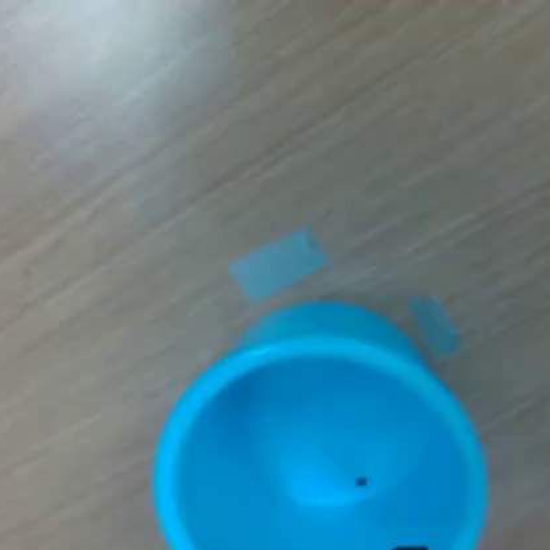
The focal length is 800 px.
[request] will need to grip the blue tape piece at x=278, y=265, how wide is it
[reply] 0.017 meters
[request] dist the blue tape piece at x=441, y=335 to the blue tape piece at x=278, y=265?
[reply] 0.067 meters
